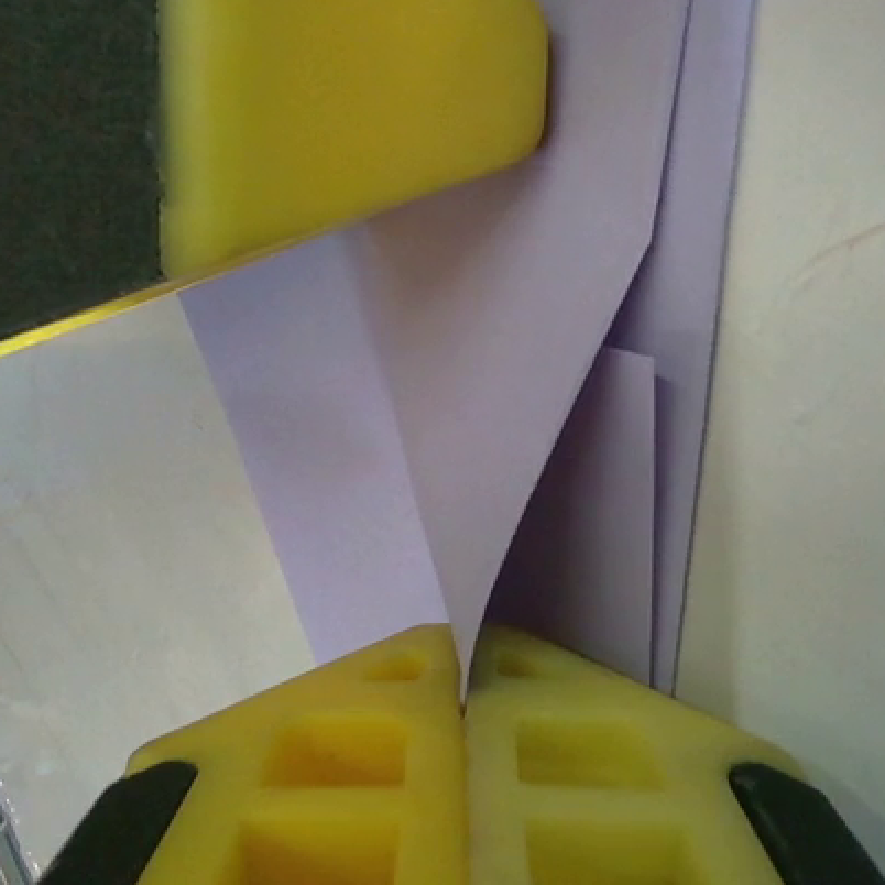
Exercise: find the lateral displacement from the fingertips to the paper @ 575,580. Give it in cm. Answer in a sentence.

The sideways correction needed to align the end effector with the paper @ 575,580 is 1.1 cm to the right.

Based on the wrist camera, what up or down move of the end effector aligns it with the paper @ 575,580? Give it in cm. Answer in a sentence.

In the eye-in-hand camera, the up/down gap between the gripper's aim and the paper @ 575,580 is 1.4 cm up.

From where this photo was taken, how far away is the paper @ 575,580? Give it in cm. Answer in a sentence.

The z-distance from the camera to the paper @ 575,580 is 8.6 cm.

